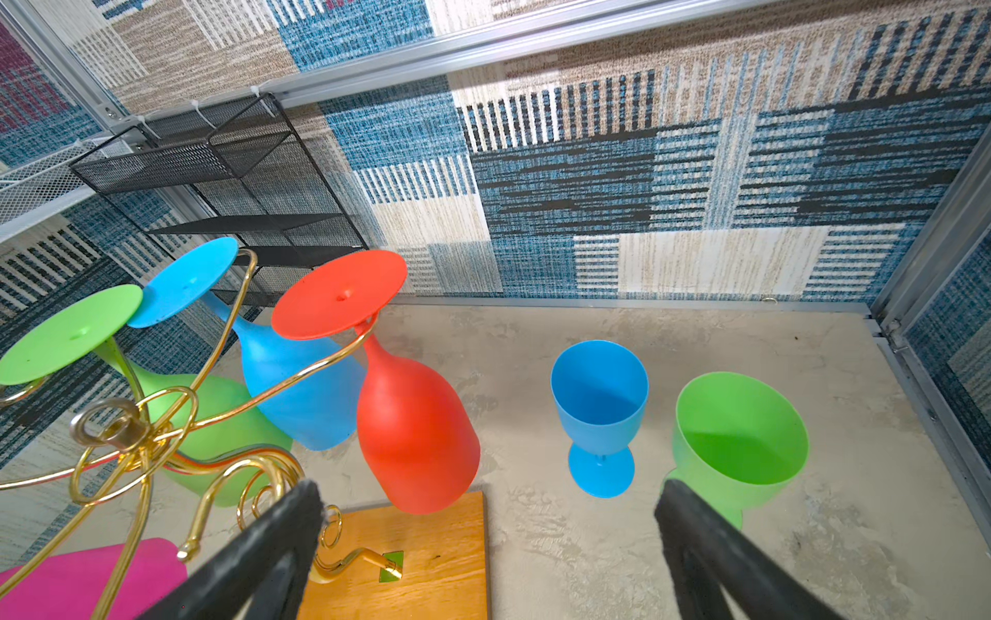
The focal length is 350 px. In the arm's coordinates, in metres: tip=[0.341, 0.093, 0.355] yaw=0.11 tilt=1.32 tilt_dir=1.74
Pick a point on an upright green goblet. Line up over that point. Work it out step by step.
Upright green goblet: at (739, 429)
Spot straight below the gripper: below the image
Offset right in the image ≈ 0.173 m
Offset up in the image ≈ 0.122 m
Image right, in the arm's axes = (cos(yaw), sin(yaw)) = (cos(0.11), sin(0.11)) = (0.994, 0.110)
Image up, in the arm's axes = (-sin(yaw), cos(yaw)) = (-0.110, 0.994)
Move = offset right × image right + offset up × image up = 0.173 × (0.994, 0.110) + 0.122 × (-0.110, 0.994) = (0.159, 0.140) m
Target = tip + move = (0.341, 0.093) + (0.159, 0.140) = (0.500, 0.233) m
Distance to move = √(0.159² + 0.140²) = 0.212 m
Lined up before the move (within 0.02 m)? 0.212 ≥ 0.02, so no
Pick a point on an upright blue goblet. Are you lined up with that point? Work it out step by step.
Upright blue goblet: at (599, 397)
Spot straight below the gripper: below the image
Offset right in the image ≈ 0.066 m
Offset up in the image ≈ 0.177 m
Image right, in the arm's axes = (cos(yaw), sin(yaw)) = (cos(0.11), sin(0.11)) = (0.994, 0.110)
Image up, in the arm's axes = (-sin(yaw), cos(yaw)) = (-0.110, 0.994)
Move = offset right × image right + offset up × image up = 0.066 × (0.994, 0.110) + 0.177 × (-0.110, 0.994) = (0.046, 0.183) m
Target = tip + move = (0.341, 0.093) + (0.046, 0.183) = (0.387, 0.276) m
Distance to move = √(0.046² + 0.183²) = 0.189 m
Lined up (within 0.02 m)? 0.189 ≥ 0.02, so no
